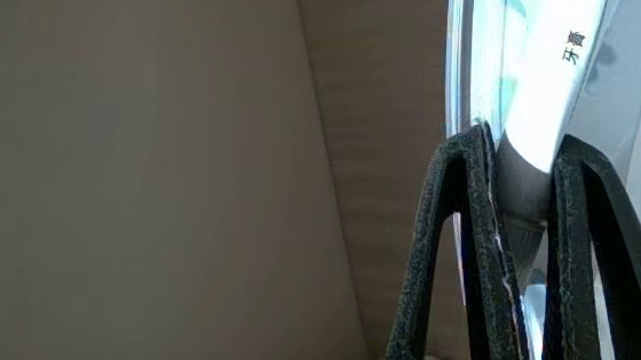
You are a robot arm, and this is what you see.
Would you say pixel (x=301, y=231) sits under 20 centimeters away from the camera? no
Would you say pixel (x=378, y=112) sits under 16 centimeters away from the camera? no
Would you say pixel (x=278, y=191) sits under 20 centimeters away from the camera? no
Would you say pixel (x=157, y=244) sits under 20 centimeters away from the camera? no
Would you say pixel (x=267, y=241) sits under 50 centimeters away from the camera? yes
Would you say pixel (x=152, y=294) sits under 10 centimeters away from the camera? no
